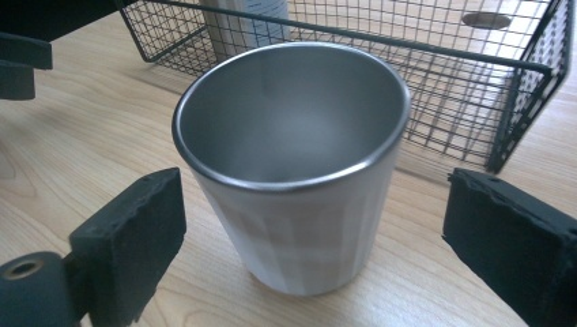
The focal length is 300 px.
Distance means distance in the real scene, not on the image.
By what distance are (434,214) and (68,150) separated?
30.4 cm

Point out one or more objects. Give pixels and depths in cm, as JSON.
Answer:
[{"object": "mug", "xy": [293, 169], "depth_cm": 17.0}]

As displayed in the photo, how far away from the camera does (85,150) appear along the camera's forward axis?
0.863 ft

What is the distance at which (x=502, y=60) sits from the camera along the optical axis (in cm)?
14.7

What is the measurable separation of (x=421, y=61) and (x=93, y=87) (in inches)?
14.27

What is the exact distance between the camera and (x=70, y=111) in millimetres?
311

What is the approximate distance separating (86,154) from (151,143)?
59 millimetres

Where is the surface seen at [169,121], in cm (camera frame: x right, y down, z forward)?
(-11.1, -3.9, 27.7)

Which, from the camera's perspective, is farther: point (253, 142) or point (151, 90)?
point (151, 90)

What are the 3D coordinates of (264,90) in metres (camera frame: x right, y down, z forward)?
(-0.011, -0.035, 0.145)

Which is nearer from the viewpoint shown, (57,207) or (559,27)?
(559,27)

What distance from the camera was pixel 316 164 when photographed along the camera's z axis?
6.58 inches

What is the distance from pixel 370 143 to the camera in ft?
0.455

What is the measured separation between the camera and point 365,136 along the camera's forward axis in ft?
0.460

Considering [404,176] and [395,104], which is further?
[404,176]

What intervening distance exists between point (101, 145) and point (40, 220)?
7.9 cm

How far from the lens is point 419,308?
0.490 feet

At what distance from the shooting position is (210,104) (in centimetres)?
12.7
